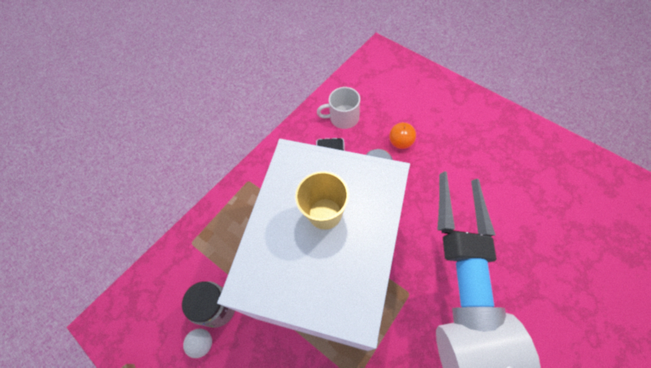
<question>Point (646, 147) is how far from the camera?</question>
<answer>approx. 1692 mm</answer>
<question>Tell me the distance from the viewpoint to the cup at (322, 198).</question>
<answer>approx. 613 mm</answer>
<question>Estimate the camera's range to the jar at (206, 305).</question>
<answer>approx. 698 mm</answer>
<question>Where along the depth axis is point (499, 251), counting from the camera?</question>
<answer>approx. 813 mm</answer>
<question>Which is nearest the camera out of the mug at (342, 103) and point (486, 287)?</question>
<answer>point (486, 287)</answer>
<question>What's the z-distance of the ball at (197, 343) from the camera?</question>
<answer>approx. 715 mm</answer>
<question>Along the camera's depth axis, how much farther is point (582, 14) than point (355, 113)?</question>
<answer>approx. 1167 mm</answer>
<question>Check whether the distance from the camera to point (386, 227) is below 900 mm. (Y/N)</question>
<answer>Y</answer>
